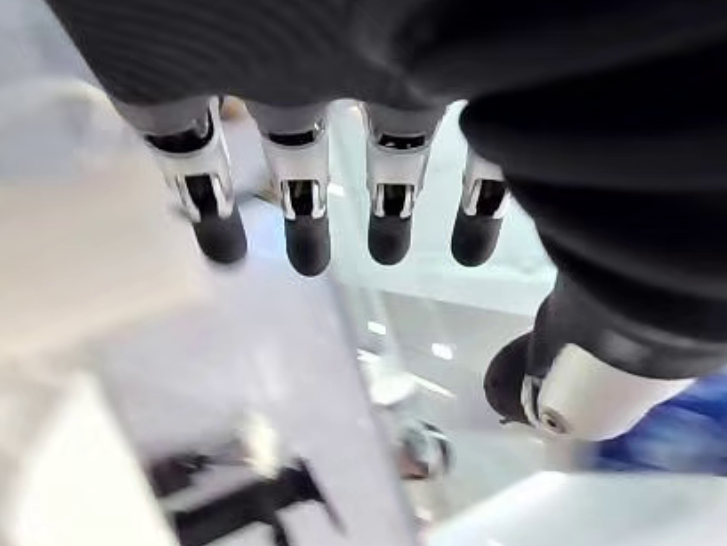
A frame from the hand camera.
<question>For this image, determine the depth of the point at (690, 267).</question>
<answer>From where the picture was taken, the point at (690, 267) is about 0.062 m away.</answer>
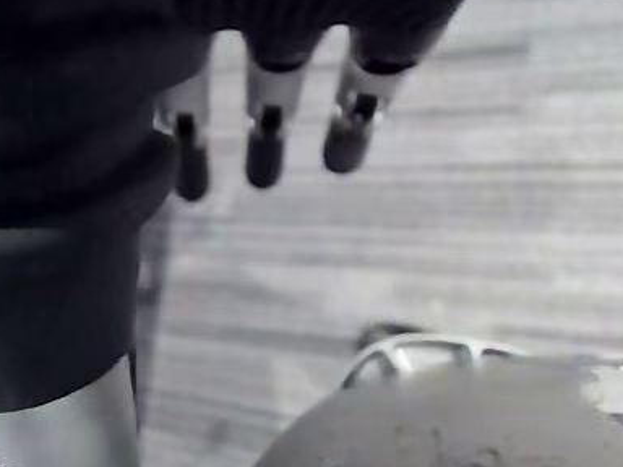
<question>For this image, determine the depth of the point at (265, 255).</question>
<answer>From where the picture was taken, the point at (265, 255) is about 0.607 m away.</answer>
